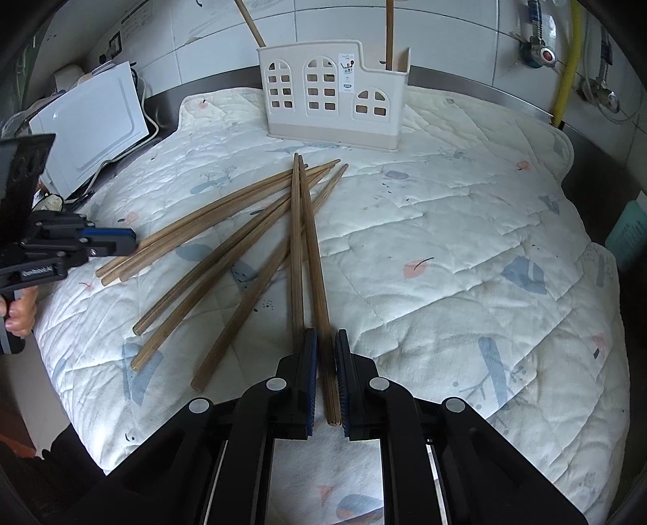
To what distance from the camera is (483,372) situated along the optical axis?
10.8 cm

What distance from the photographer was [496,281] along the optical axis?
0.145 meters

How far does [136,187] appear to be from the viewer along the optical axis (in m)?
0.270

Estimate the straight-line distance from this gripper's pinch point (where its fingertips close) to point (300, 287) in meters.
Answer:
0.037

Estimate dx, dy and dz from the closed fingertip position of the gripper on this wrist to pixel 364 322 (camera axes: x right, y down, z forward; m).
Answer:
(0.022, -0.010, 0.005)

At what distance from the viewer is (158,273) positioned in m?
0.163

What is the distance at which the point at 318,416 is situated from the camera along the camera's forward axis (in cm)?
10.2

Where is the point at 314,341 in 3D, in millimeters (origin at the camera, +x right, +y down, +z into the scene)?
(-4, 30, 111)

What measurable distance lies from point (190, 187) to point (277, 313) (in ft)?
0.661

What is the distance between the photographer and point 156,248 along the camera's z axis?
6.94 inches

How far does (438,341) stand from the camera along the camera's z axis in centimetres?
12.3

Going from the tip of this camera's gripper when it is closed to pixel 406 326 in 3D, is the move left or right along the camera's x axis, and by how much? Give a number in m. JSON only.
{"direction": "right", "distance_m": 0.045}

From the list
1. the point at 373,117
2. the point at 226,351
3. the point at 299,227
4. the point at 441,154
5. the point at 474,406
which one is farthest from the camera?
the point at 441,154

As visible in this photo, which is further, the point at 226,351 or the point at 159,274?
the point at 159,274

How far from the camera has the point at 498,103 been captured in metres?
0.235

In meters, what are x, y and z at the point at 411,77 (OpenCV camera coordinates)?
(0.135, -0.302, 0.274)

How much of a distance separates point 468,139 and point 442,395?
36.5 cm

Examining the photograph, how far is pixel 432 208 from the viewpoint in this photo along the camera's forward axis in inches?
7.81

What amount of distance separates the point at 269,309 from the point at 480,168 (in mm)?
312

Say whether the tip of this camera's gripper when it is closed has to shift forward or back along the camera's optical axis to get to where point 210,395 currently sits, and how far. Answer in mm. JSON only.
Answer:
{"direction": "back", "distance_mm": 20}

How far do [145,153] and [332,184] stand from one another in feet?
1.452

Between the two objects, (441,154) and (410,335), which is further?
(441,154)

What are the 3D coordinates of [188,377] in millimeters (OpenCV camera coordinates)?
(-74, 57, 115)

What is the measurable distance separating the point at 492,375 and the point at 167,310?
203mm

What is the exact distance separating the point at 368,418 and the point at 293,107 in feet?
1.123

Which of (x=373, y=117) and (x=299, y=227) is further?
(x=373, y=117)

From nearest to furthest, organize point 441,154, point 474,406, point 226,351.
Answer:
point 474,406
point 226,351
point 441,154
